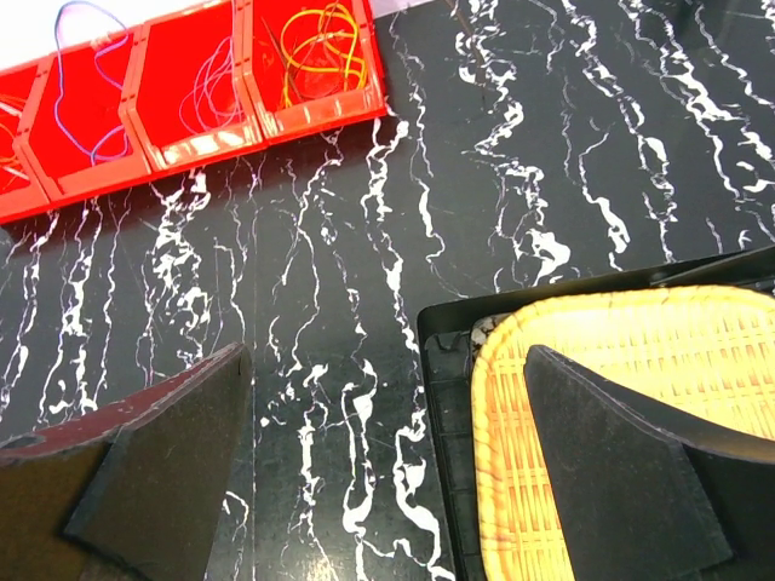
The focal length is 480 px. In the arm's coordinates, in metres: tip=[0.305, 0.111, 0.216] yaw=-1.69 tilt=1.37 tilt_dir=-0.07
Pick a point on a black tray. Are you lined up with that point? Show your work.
Black tray: at (445, 323)
Where the gripper would land if lowered straight down: (467, 458)
Gap right in the picture ~ -0.007 m
Gap up in the picture ~ 0.094 m
Picture right, in the arm's axes = (cos(yaw), sin(yaw)) = (cos(-1.69), sin(-1.69)) = (-0.119, -0.993)
Picture up, in the arm's axes = (-sin(yaw), cos(yaw)) = (0.993, -0.119)
Move = gap right * picture right + gap up * picture up = -0.007 * (-0.119, -0.993) + 0.094 * (0.993, -0.119) = (0.094, -0.004) m
New position = tip + move = (0.305, 0.111) + (0.094, -0.004) = (0.399, 0.107) m
Distance to move = sqrt(0.094**2 + (-0.004)**2) = 0.094 m
Lined up (within 0.02 m)? 0.094 >= 0.02, so no
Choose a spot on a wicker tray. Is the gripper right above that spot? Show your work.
Wicker tray: at (693, 347)
Where the gripper would land if lowered straight down: (467, 458)
Gap right in the picture ~ 0.140 m
Gap up in the picture ~ 0.047 m
Picture right, in the arm's axes = (cos(yaw), sin(yaw)) = (cos(-1.69), sin(-1.69)) = (-0.119, -0.993)
Picture up, in the arm's axes = (-sin(yaw), cos(yaw)) = (0.993, -0.119)
Move = gap right * picture right + gap up * picture up = 0.140 * (-0.119, -0.993) + 0.047 * (0.993, -0.119) = (0.030, -0.145) m
New position = tip + move = (0.305, 0.111) + (0.030, -0.145) = (0.335, -0.034) m
Distance to move = sqrt(0.030**2 + (-0.145)**2) = 0.148 m
Lined up (within 0.02 m)? 0.148 >= 0.02, so no
